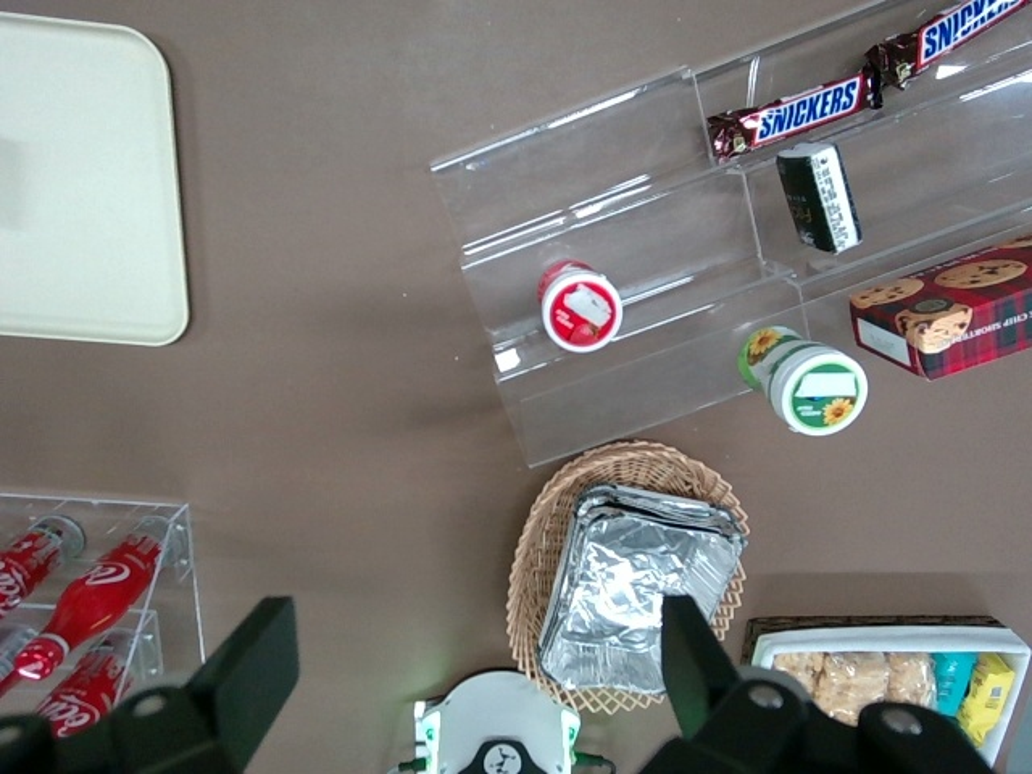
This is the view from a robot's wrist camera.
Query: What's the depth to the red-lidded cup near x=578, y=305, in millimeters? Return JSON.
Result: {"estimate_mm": 418}
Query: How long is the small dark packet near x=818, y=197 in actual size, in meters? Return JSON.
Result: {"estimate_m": 0.077}
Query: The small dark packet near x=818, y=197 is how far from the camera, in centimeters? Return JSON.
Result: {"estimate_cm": 42.3}
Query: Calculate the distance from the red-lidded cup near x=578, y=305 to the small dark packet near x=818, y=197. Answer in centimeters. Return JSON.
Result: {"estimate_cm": 17.4}
